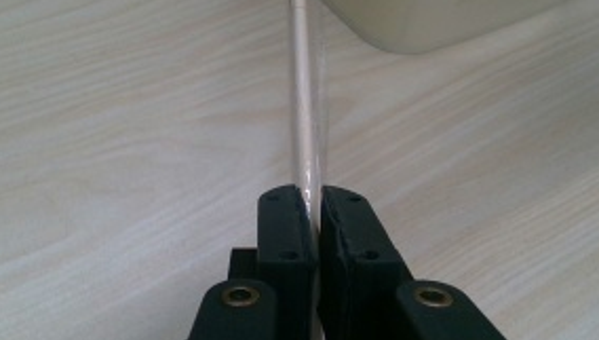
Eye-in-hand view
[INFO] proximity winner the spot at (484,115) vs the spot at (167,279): spot at (167,279)
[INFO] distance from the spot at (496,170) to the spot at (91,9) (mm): 205
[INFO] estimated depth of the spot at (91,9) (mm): 229
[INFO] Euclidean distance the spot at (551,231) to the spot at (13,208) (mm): 201
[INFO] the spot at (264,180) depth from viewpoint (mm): 178
